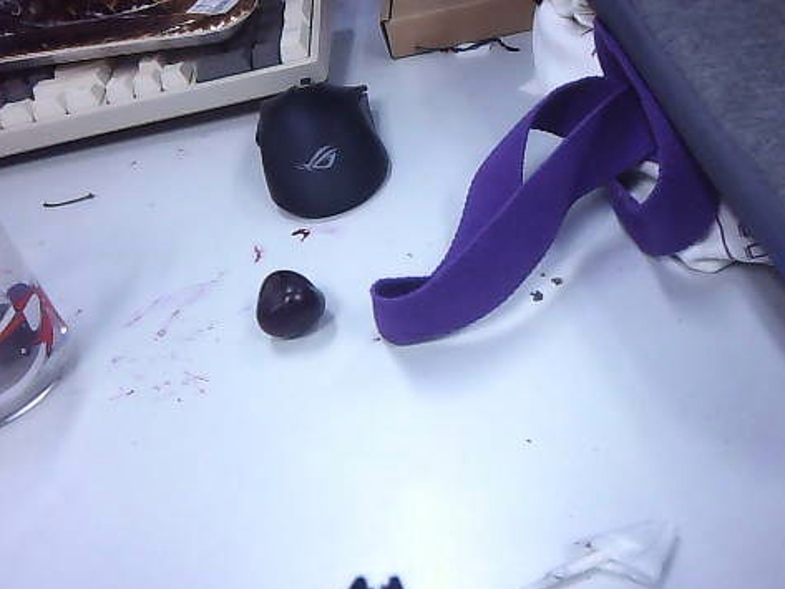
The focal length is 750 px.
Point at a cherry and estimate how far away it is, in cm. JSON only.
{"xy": [289, 304], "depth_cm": 31.2}
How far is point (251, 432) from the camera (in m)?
0.289
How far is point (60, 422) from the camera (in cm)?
31.5
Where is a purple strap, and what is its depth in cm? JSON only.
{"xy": [520, 226], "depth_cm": 29.5}
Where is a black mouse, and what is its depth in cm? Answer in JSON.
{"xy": [322, 146], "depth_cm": 39.7}
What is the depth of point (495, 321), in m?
0.309
